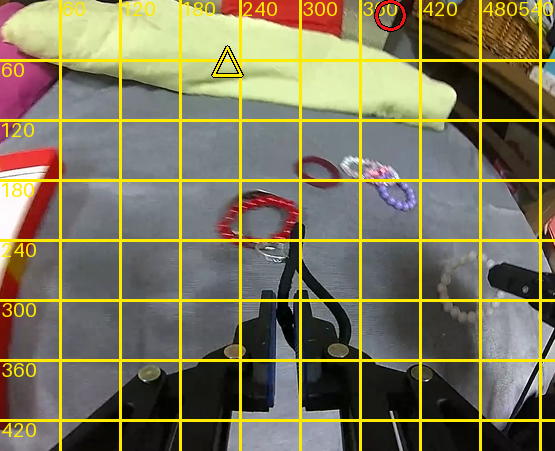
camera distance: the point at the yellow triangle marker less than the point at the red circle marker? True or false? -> True
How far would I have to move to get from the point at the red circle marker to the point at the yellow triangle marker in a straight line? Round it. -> 80 cm
